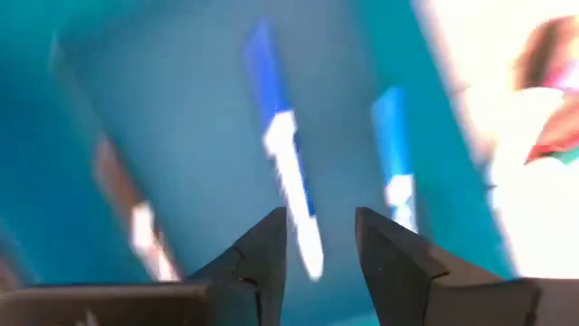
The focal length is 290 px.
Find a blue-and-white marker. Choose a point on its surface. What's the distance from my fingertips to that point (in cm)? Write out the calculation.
Where the fingertips would meet: at (319, 217), depth ≈ 11.0 cm
Blue-and-white marker: at (280, 127), depth ≈ 17.2 cm
Ahead = object depth − fingertip depth = 17.2 − 11.0 = 6.2 cm
Right of the fingertips ≈ -1.7 cm
Down from the fingertips ≈ -4.2 cm
Straight-line distance = √(ahead² + right² + down²) = √(6.2² + (-1.7)² + (-4.2)²) = 7.7 cm
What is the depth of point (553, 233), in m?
0.184
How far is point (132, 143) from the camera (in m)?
0.177
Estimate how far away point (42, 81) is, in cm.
17.0
